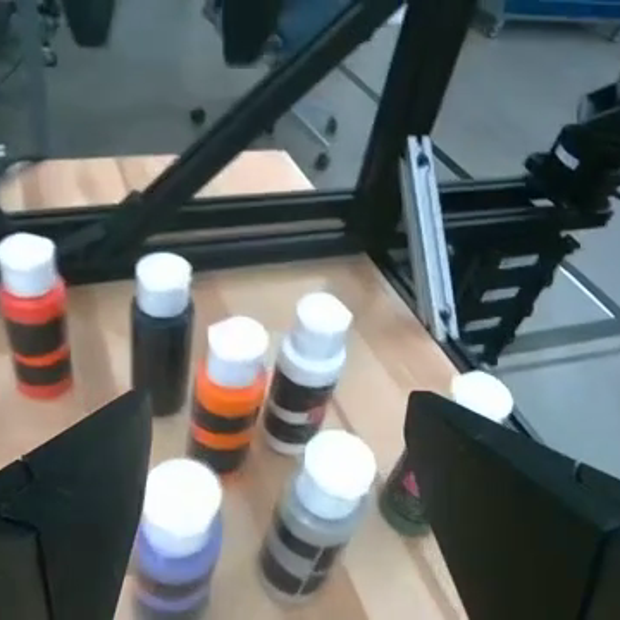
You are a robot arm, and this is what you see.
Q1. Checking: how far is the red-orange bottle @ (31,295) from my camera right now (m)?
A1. roughly 0.280 meters

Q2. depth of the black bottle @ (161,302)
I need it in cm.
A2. roughly 27.5 centimeters

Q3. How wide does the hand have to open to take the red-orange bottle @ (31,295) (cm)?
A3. roughly 3.0 centimeters

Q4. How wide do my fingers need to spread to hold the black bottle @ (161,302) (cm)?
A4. roughly 3.0 centimeters

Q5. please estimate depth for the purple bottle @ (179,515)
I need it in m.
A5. roughly 0.185 meters

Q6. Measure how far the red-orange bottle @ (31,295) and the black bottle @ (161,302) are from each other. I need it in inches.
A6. roughly 2.6 inches

